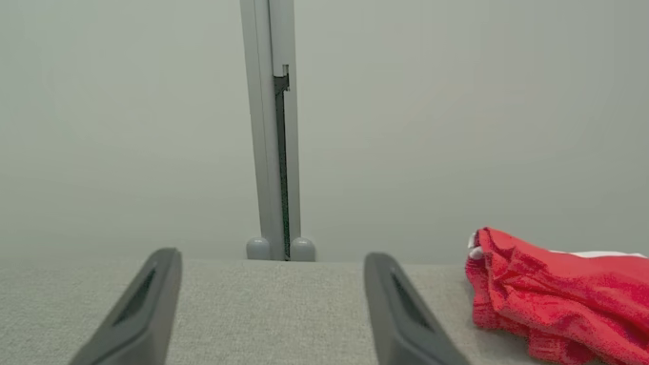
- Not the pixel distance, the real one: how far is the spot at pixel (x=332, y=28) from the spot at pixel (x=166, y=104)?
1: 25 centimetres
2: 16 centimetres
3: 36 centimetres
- 1
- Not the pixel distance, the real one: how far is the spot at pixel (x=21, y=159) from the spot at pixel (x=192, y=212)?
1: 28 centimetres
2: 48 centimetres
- 1
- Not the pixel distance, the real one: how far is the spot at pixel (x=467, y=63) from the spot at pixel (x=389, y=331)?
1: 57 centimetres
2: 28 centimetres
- 1
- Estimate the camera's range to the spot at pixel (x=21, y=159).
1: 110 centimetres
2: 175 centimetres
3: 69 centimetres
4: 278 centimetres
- 3
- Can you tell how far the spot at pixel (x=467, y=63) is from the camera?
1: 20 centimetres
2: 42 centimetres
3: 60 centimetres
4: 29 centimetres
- 3
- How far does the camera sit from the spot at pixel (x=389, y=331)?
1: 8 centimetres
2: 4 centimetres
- 1
